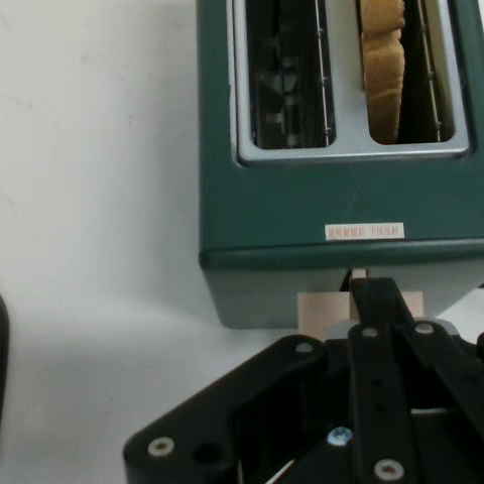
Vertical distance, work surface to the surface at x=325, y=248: 0.155 metres.
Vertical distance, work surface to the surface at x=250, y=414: 0.250 metres.
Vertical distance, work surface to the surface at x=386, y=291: 0.198 metres.
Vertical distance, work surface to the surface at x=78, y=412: 0.000 metres.
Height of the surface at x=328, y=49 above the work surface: 0.153 metres.
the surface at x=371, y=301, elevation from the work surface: 0.205 metres.
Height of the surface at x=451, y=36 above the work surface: 0.155 metres.
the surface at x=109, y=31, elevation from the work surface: 0.000 metres.
